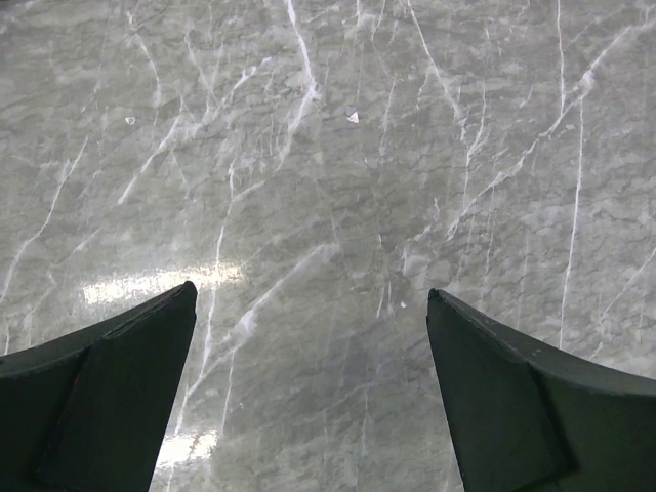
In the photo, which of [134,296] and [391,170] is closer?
[134,296]

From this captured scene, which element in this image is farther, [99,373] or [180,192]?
[180,192]

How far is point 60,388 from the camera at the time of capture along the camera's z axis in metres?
0.07

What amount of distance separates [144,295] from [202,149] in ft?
0.39

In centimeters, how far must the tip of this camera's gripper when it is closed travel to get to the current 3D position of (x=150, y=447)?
6.9

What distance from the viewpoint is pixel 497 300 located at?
1.079 ft

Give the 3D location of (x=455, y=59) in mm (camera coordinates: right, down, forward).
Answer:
(116, -169, 357)

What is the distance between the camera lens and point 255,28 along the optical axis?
334 mm

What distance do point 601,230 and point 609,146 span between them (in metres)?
0.08

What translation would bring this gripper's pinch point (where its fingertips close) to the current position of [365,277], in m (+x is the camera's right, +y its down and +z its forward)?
(0.036, 0.005, 0.167)

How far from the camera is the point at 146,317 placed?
0.357 ft

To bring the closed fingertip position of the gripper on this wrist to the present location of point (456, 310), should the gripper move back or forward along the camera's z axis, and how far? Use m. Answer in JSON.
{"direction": "back", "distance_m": 0.032}

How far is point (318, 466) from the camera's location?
29.0 centimetres

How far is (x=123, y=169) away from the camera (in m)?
0.30

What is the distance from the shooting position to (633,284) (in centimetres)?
34.9

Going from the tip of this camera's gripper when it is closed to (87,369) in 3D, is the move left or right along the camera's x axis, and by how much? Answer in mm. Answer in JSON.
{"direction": "left", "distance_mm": 44}

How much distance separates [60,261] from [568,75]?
0.46 meters

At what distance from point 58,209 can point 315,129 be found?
20.3cm

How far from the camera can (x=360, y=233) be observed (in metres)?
0.32

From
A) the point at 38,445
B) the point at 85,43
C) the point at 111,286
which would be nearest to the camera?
the point at 38,445

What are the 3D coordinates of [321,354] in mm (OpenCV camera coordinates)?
(-4, 80, 303)

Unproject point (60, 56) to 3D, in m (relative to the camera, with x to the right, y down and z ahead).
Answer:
(-0.206, -0.149, 0.308)

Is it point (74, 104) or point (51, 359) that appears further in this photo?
point (74, 104)

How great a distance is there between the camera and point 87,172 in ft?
0.98

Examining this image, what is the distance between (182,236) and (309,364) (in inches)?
5.31

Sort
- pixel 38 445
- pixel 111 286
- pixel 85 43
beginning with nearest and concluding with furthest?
pixel 38 445 → pixel 111 286 → pixel 85 43

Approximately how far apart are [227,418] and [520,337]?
24.6cm
